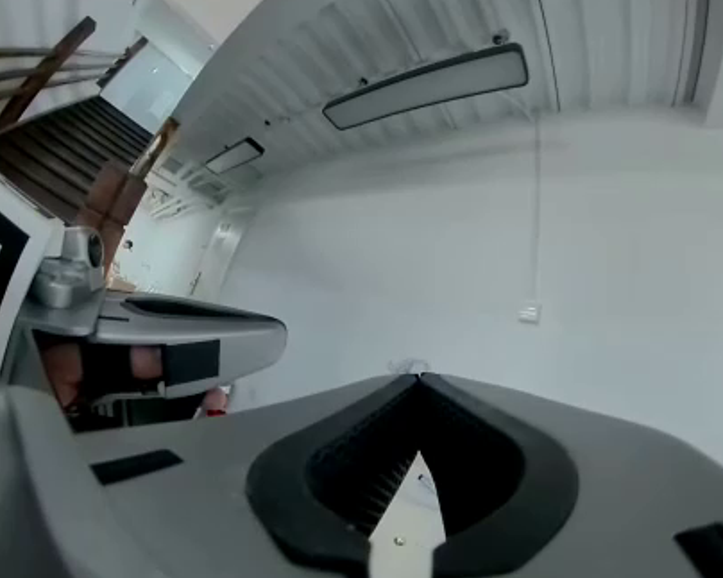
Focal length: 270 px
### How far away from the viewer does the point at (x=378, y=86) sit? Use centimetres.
112.8

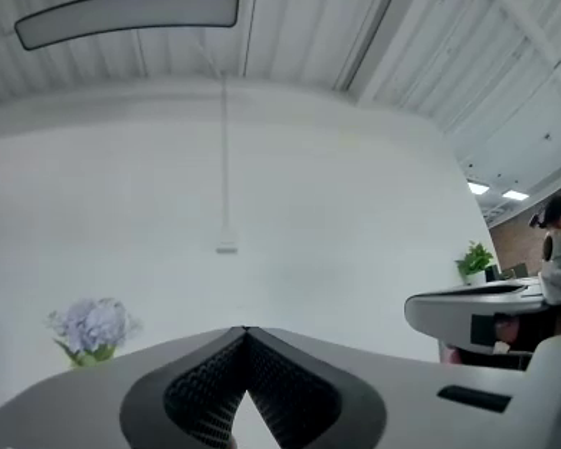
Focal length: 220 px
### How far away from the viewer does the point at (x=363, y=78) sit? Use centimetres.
138.5

